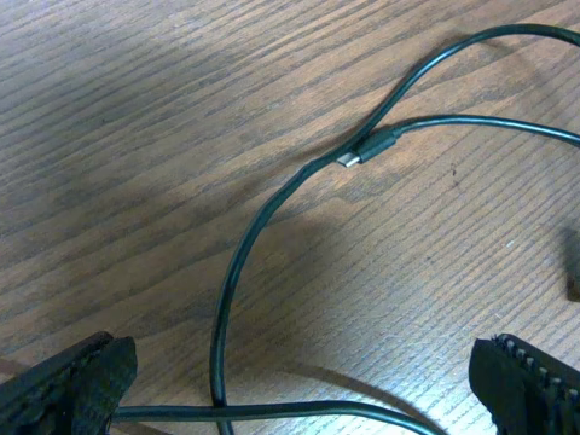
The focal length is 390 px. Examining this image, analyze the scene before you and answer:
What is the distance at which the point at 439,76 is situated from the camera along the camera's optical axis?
0.197 meters

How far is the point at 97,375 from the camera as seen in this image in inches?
3.21

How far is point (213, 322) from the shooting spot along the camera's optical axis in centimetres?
16.1

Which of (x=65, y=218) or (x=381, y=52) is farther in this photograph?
(x=381, y=52)

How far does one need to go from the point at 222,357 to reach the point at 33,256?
0.089m

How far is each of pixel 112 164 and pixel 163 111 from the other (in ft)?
0.111

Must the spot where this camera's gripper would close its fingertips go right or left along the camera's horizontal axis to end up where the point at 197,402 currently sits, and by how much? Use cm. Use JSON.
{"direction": "left", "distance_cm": 3.9}

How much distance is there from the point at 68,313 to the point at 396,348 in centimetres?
13.5

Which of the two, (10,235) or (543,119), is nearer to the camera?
(10,235)

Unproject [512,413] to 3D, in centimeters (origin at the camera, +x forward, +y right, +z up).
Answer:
(7.9, 4.7, -4.1)

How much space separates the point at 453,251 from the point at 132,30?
0.188m

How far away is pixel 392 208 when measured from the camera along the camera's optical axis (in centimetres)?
17.7

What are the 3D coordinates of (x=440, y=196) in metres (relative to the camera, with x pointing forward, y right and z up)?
(0.180, 0.070, 0.010)

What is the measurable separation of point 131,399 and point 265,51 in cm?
16.7

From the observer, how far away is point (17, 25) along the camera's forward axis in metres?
0.195

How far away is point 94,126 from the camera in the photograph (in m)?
0.183

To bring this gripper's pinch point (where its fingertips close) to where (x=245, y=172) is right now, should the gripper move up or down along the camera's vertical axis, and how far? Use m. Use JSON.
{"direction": "up", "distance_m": 0.054}

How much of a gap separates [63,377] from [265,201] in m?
0.113

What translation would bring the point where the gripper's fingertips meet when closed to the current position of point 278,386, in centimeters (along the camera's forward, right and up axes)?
(6.1, -0.8, -3.3)

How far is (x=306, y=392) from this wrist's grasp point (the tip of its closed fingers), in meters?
0.071

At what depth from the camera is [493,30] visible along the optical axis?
19.7cm

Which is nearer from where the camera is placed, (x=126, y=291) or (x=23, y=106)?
(x=126, y=291)

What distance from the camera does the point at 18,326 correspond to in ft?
0.520

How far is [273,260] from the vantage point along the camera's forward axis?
0.169 m

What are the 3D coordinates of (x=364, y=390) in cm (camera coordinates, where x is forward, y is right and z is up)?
(15.7, 3.0, -7.0)
